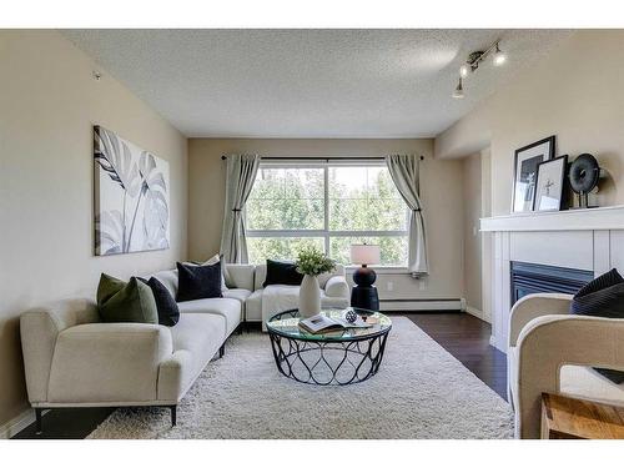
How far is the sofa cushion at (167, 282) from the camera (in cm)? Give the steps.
Edge pixels: (174, 270), (174, 298)
Actual size: about 28.0 cm
Size in pixels = 298 - 270 = 28 px
Focal length: about 350 px
Depth = focal length * actual size / size in pixels = 350 * 28.0 / 28 = 350.0 cm
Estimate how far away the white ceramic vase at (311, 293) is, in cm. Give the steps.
Edge pixels: (308, 274), (307, 317)
Actual size: about 36.4 cm
Size in pixels = sqrt((308 - 307)^2 + (317 - 274)^2) = 43 px
Depth = focal length * actual size / size in pixels = 350 * 36.4 / 43 = 296.3 cm
